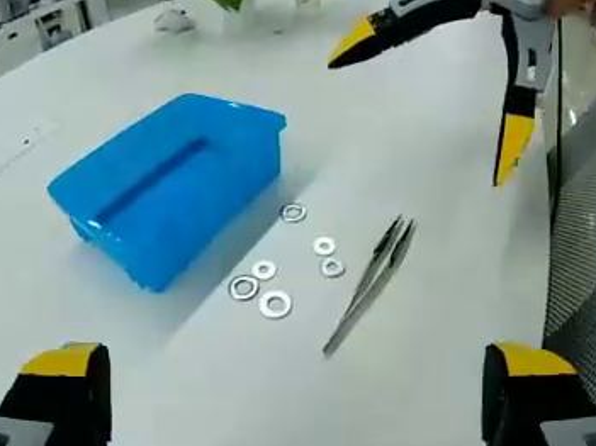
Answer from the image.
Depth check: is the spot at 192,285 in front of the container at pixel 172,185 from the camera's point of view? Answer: Yes
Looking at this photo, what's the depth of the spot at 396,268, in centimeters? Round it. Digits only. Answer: 24
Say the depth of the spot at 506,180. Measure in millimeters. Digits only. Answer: 296
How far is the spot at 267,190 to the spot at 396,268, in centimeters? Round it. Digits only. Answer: 13
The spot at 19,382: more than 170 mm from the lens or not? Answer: No
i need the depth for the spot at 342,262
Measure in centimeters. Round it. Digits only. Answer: 24
